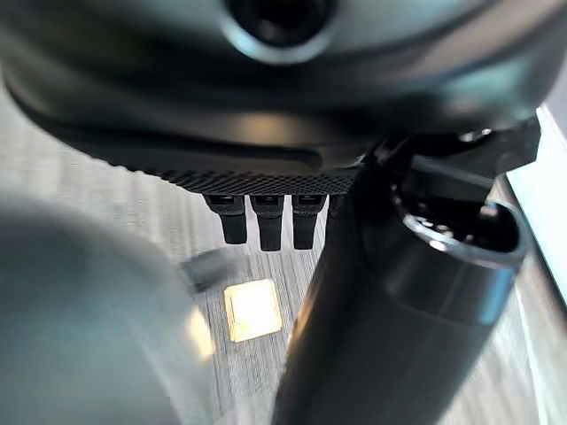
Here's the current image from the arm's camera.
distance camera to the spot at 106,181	54 cm
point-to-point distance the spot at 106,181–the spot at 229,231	50 cm
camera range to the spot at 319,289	7 cm
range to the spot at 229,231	17 cm
